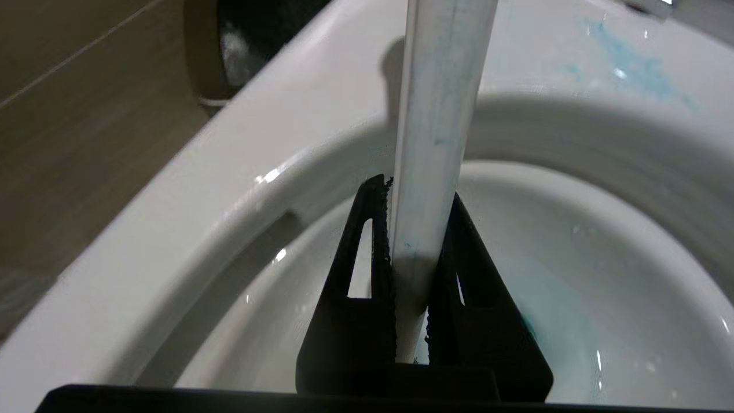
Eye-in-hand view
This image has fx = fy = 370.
How far off is the spot at (x=522, y=152) from the spot at (x=342, y=79)? Measure in centimeters. -> They're about 11.4 cm apart.
How far does the spot at (x=635, y=57) lie from the point of view of this shot? Measure in centimeters. -> Estimated at 18.2 cm.
If you measured straight from the spot at (x=635, y=57) to the spot at (x=478, y=178) with a ruler, what would you get? Measure in centimeters. -> The distance is about 10.2 cm.
Tell me whether the spot at (x=134, y=154) is closer to the camera than the spot at (x=478, y=178). -> No.
what is distance of the spot at (x=168, y=380) to the camera
Measure in centimeters. -> Approximately 18.9 cm.
the spot at (x=220, y=58) or the spot at (x=342, y=79) nearer to camera -> the spot at (x=342, y=79)
What's the depth to the spot at (x=522, y=152)? Measure in centimeters. -> The camera is 21.9 cm from the spot at (x=522, y=152).
